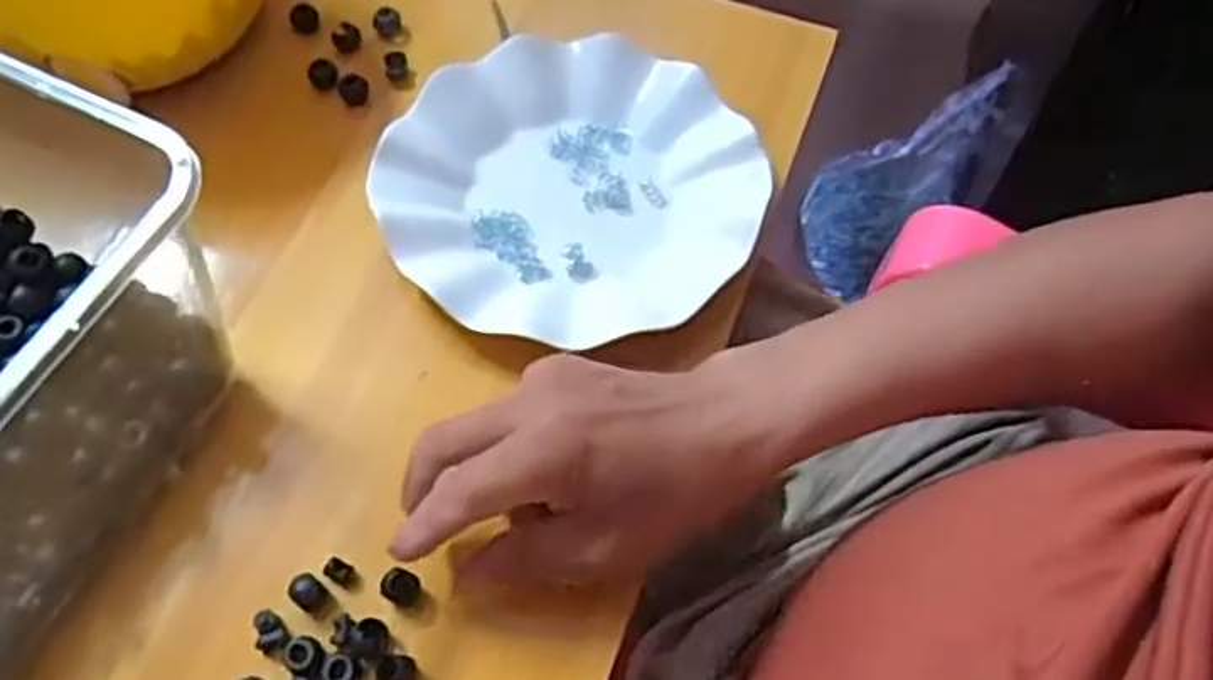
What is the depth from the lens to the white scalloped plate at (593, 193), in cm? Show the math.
Edges: (366, 191), (772, 191)
Actual size across the view ≈ 20.0 cm
Apparent size = 772 - 366 = 406 px
Focal length ≈ 980 px
Distance from the camera = focal length × actual size / apparent size = 980 × 20.0 / 406 = 48.3 cm
